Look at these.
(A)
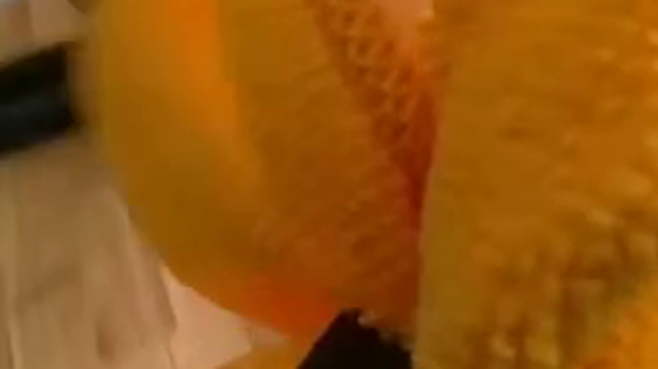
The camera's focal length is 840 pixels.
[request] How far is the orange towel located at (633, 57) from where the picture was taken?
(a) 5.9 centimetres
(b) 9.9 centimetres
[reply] (a) 5.9 centimetres
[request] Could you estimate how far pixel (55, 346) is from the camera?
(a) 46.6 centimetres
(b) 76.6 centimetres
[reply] (a) 46.6 centimetres
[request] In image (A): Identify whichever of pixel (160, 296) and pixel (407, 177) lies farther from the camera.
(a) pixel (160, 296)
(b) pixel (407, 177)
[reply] (a) pixel (160, 296)
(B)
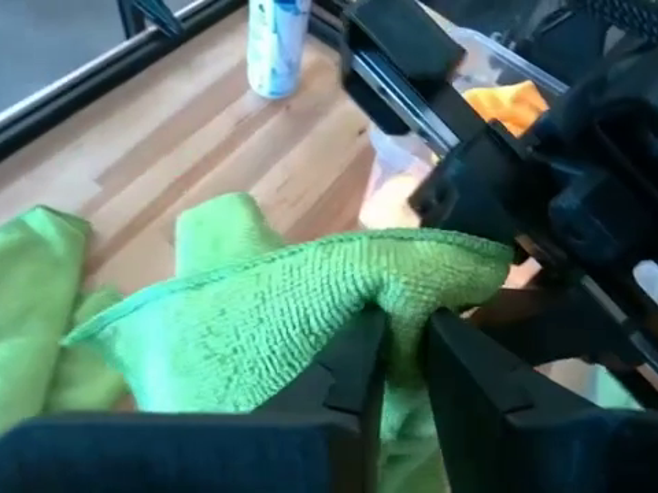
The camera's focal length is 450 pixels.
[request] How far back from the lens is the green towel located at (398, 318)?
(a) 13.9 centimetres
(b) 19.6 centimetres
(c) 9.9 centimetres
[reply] (c) 9.9 centimetres
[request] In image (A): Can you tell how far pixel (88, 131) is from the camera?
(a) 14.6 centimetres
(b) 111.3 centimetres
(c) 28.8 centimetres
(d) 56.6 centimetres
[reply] (d) 56.6 centimetres
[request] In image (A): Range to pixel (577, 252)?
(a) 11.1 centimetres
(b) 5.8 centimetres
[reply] (b) 5.8 centimetres
